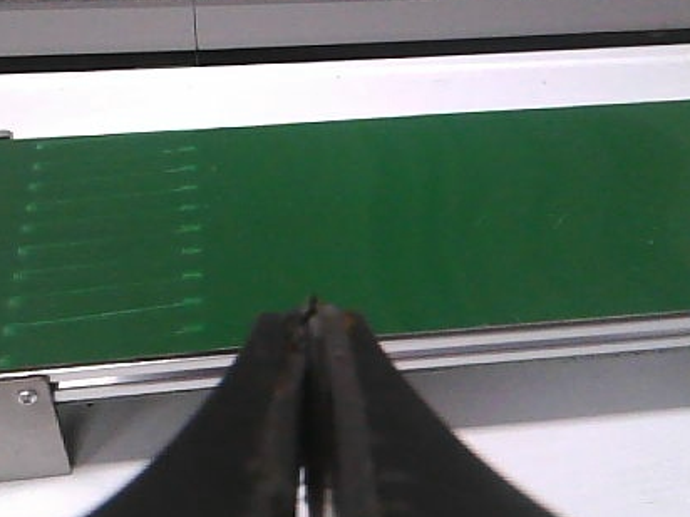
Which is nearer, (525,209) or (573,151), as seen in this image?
(525,209)

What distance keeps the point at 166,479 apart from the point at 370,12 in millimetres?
550

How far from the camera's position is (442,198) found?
40.3cm

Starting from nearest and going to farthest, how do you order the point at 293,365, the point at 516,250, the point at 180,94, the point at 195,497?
the point at 195,497 < the point at 293,365 < the point at 516,250 < the point at 180,94

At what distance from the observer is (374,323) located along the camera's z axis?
34.7 centimetres

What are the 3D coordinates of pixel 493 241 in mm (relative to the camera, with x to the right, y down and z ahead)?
(68, -8, 384)

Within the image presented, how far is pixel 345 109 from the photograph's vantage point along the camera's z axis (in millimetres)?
562

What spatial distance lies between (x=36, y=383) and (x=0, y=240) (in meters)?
0.080

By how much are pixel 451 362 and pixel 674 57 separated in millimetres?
395

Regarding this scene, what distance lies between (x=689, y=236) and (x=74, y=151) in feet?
0.991

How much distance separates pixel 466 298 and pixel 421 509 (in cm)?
29.0

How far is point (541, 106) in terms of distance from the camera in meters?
0.577

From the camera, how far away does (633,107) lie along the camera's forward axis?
18.29 inches

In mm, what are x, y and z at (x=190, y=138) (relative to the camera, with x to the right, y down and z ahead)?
(-82, -63, 426)

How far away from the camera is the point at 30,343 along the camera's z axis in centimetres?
32.9

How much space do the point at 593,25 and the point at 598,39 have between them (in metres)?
0.014

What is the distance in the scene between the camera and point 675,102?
1.537ft

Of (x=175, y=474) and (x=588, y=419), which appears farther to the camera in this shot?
(x=588, y=419)

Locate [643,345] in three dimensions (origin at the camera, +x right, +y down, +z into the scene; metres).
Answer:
(0.129, 0.037, 0.369)

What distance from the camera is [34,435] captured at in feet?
1.128

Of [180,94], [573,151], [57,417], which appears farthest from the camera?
[180,94]

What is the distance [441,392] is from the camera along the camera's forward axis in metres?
0.410
